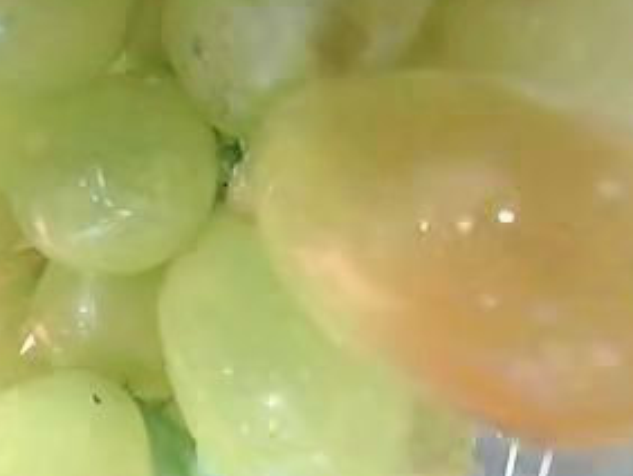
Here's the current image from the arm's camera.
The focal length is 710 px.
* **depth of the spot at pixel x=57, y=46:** 7.7 centimeters
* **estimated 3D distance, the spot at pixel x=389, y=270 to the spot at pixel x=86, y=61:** 4.4 centimeters
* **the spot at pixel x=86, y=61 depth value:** 8.0 centimeters
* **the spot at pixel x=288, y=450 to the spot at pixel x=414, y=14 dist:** 4.7 centimeters
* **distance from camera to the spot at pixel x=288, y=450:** 7.5 centimeters
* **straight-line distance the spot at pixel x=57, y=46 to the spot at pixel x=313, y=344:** 4.4 centimeters
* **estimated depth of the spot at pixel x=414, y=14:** 7.7 centimeters
